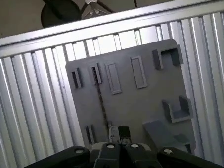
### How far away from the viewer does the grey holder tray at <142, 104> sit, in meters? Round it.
0.37 m

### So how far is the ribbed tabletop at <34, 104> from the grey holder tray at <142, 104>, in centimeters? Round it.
21 cm

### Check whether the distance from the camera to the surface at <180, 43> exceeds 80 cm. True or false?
false

